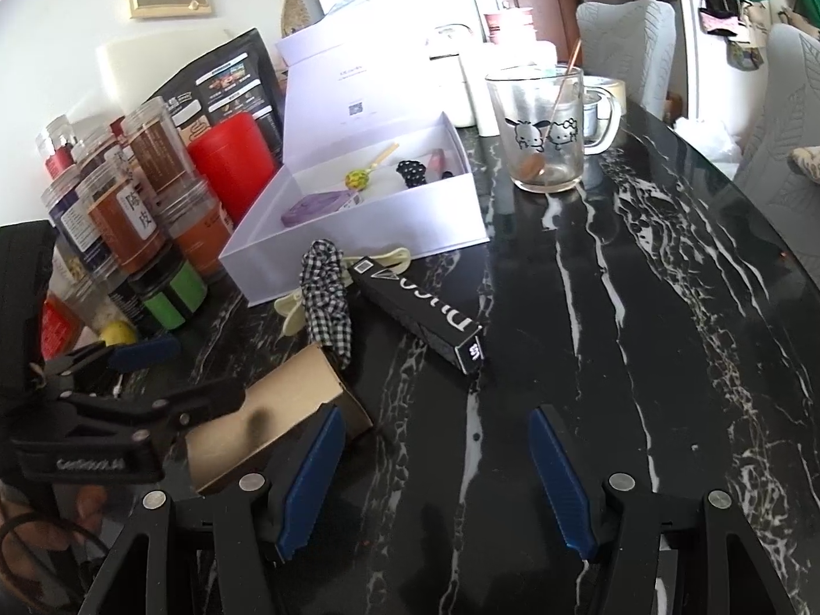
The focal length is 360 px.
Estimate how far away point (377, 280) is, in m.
0.23
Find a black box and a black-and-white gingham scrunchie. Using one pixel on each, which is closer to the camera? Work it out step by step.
Black box: pixel (449, 333), depth ≈ 18.5 cm
Black-and-white gingham scrunchie: pixel (323, 288), depth ≈ 23.6 cm
Comparison: 18.5 < 23.6
Closer to the camera: black box
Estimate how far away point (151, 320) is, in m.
0.33
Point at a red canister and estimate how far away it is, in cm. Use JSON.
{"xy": [233, 157], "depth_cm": 35.0}
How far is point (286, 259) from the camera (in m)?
0.27
